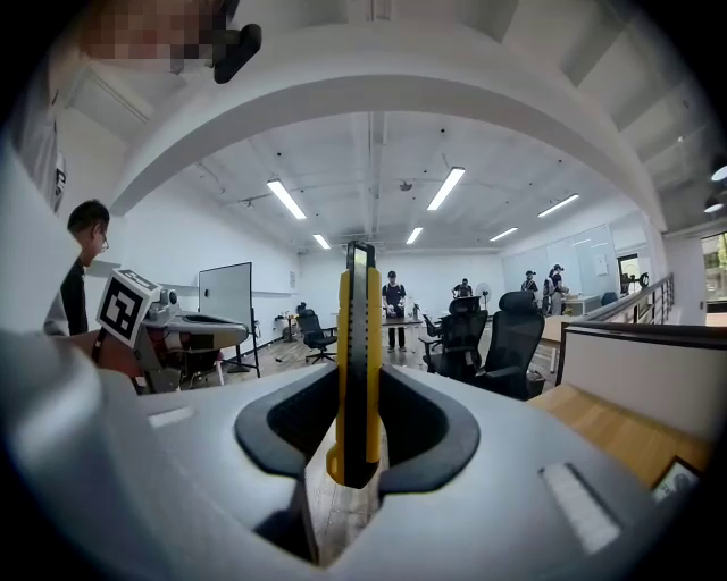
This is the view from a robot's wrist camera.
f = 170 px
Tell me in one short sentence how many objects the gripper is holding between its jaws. The gripper is holding one object.
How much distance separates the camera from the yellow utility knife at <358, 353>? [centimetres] Around 10cm
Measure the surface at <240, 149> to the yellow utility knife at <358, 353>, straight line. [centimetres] Around 344cm
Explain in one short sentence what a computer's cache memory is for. Cache memory keeps frequently used data close to the processor so it can be reached quickly.
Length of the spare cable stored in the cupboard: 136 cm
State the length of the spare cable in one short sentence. The spare cable is 136 cm long.
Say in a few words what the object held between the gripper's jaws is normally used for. Cutting things like cardboard or paper
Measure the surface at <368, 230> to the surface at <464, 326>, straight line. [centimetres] Around 477cm
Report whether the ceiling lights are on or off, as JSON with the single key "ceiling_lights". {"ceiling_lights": "on"}
